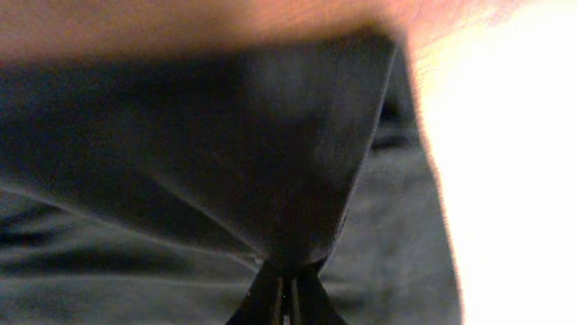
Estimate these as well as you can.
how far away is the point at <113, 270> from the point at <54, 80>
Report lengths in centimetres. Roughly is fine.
It's about 12 cm.
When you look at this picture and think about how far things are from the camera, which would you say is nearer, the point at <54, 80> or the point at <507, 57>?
That's the point at <507, 57>.
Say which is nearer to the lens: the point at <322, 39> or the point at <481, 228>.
The point at <322, 39> sits closer.
